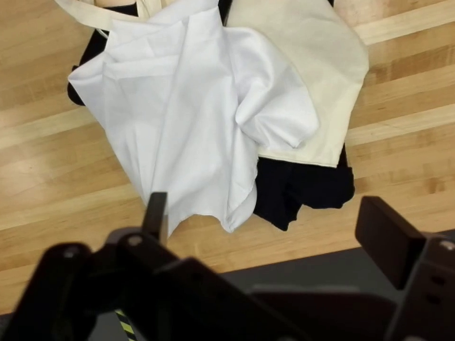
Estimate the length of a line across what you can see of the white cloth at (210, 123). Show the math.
Physical size: about 22.3 cm
Endpoints: (134, 22), (254, 181)
Size in pixels = sqrt((254 - 134)^2 + (181 - 22)^2) = 199 px
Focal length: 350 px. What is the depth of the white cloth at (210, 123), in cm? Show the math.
Depth = focal length * physical size / size in pixels = 350 * 22.3 / 199 = 39.2 cm
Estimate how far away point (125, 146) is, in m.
0.46
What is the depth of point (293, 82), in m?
0.41
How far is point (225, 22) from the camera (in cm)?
35.7
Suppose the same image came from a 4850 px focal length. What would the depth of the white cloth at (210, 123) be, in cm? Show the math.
Depth = focal length * physical size / size in pixels = 4850 * 22.3 / 199 = 543.5 cm
